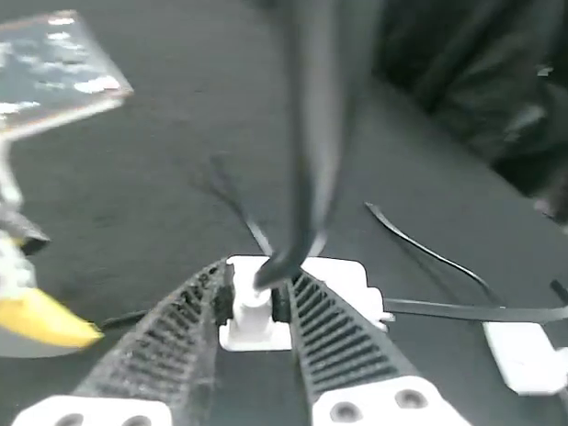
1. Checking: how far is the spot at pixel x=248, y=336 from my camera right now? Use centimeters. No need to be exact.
13 cm
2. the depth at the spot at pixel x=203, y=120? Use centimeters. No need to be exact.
36 cm
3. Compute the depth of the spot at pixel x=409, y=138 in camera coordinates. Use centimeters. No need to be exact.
43 cm
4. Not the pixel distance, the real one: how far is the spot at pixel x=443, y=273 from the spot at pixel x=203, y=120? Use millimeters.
237 mm
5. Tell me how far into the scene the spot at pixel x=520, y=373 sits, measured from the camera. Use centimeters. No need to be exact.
29 cm
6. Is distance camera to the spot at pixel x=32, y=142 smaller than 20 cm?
no
